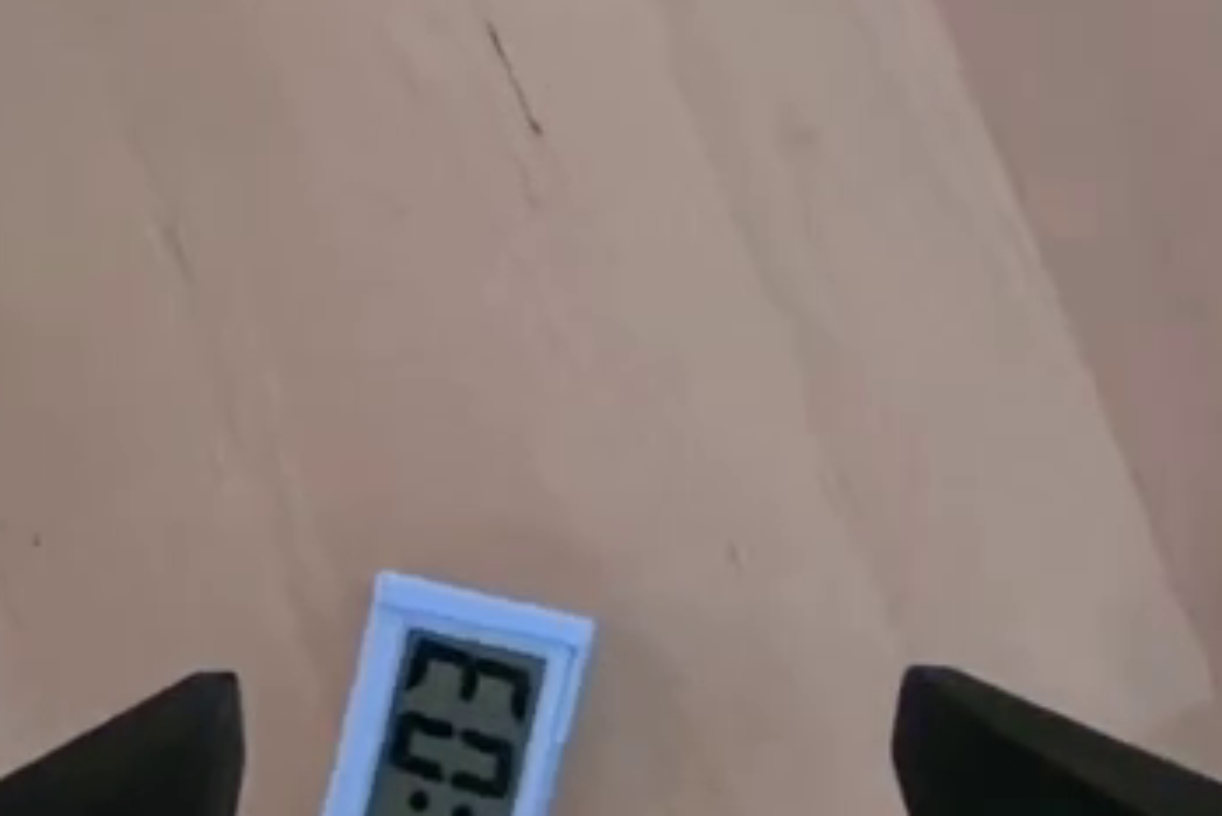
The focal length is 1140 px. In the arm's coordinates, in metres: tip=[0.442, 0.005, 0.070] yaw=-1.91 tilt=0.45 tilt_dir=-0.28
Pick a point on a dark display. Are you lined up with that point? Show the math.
Dark display: at (435, 789)
Going straight down, the gripper lands at: (553, 683)
Error right in the picture: about -0.019 m
Error up in the picture: about -0.016 m
Picture right, in the arm's axes = (cos(yaw), sin(yaw)) = (cos(-1.91), sin(-1.91)) = (-0.333, -0.943)
Picture up, in the arm's axes = (-sin(yaw), cos(yaw)) = (0.943, -0.333)
Move = error right * picture right + error up * picture up = -0.019 * (-0.333, -0.943) + (-0.016) * (0.943, -0.333) = (-0.009, 0.023) m
Target = tip + move = (0.442, 0.005) + (-0.009, 0.023) = (0.433, 0.028) m
Distance to move = sqrt((-0.009)^2 + 0.023^2) = 0.025 m
Lined up (within 0.02 m)? 0.025 >= 0.02, so no
